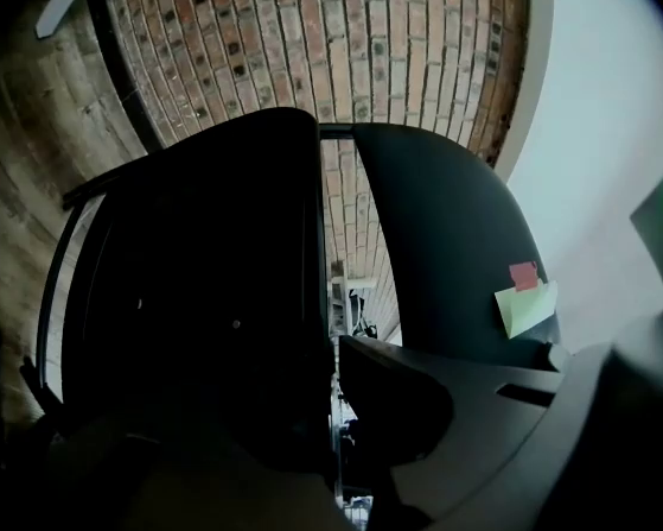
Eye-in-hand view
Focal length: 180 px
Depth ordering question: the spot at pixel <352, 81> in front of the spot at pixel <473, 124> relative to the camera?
Yes.
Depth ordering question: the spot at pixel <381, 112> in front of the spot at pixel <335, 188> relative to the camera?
Yes.
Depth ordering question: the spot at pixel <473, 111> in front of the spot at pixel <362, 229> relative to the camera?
Yes.
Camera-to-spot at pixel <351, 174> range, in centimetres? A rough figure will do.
Approximately 62 centimeters.
